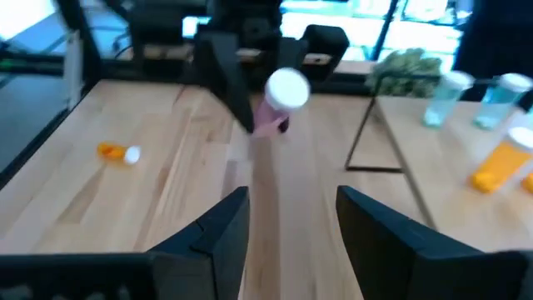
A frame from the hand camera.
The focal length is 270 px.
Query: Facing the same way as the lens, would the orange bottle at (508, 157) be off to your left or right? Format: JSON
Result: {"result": "right"}
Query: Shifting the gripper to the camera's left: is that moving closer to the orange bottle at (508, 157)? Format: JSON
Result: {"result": "no"}
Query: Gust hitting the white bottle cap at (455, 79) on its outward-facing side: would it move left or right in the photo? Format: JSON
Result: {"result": "left"}
